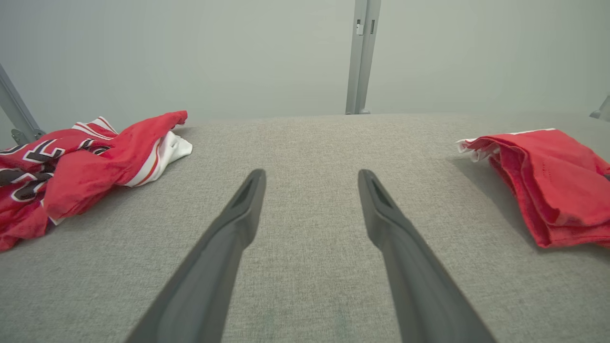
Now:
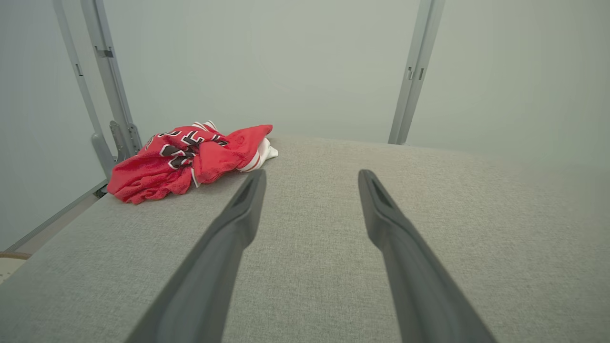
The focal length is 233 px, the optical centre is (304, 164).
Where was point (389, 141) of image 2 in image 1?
[346, 108]
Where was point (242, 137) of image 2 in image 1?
[131, 136]
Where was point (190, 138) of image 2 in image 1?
[40, 152]
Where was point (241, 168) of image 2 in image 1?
[127, 183]
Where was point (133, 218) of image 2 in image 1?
out of view
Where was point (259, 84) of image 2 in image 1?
[182, 58]
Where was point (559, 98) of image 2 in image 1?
[520, 40]
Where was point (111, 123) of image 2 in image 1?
[13, 132]
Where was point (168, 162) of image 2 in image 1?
[12, 193]
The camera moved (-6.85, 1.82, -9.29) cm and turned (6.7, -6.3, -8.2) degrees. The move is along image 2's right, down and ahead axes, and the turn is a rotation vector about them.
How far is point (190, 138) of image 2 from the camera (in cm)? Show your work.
In image 1: (40, 152)
Lens distortion: too large to triangulate
Depth ≈ 34.0 cm
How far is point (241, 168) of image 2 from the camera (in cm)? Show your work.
In image 1: (127, 183)
Lens distortion: small
With the camera's turn undone = (127, 183) rotated by (-6.7, 6.3, 8.2) degrees = (160, 186)
Shift in x = 160 − 241 = -81 px
Pixels from centre = 160 − 304 = -144 px
Depth = (focal length × move right − pixels from centre × move ahead) ÷ shift = (233 × (-6.85) − (-144) × (-9.29)) ÷ (-81) = (-1596.05 − 1337.76) ÷ (-81) = -2933.81 ÷ (-81) = 36.2 cm
